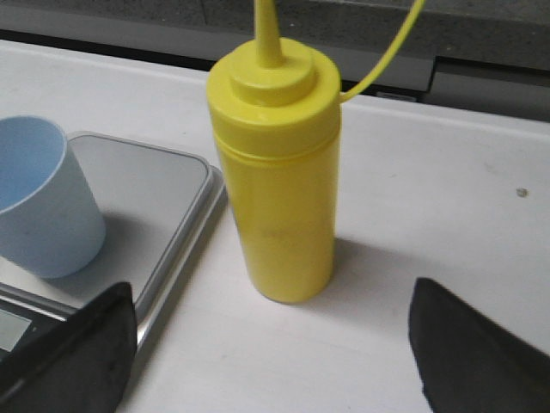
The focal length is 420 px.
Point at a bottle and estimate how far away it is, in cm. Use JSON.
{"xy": [273, 89], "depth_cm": 16.8}
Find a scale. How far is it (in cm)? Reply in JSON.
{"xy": [157, 195], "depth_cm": 31.7}
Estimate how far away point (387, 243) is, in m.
0.319
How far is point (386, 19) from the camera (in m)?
0.359
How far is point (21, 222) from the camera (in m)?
0.216
